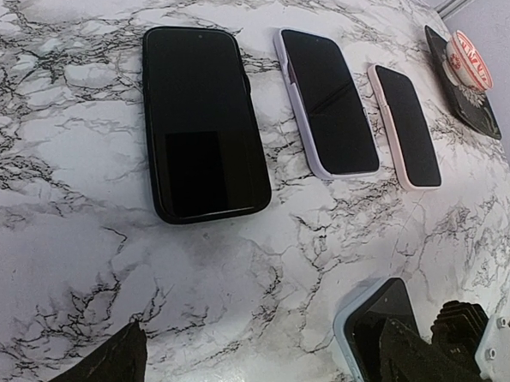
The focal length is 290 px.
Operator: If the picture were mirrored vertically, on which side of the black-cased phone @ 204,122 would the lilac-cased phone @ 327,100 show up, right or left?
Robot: right
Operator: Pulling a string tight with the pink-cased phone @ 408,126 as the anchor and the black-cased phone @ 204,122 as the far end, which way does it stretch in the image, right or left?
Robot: left
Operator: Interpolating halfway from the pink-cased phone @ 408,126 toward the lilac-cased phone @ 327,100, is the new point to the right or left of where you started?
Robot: left
